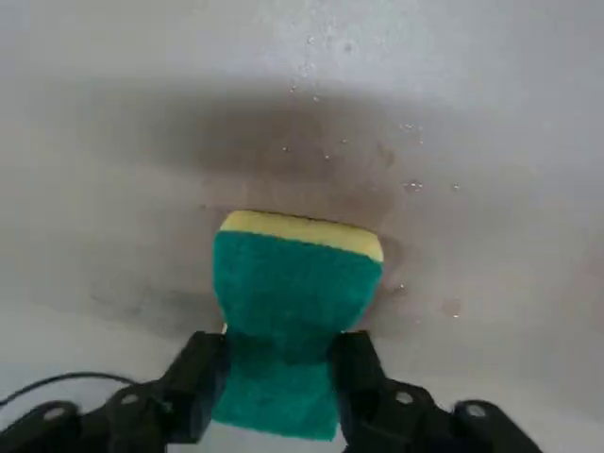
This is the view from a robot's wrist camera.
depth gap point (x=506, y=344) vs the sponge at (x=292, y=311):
47 mm
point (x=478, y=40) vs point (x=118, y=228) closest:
Point (x=478, y=40)
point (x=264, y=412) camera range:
166 mm
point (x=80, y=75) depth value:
146 mm
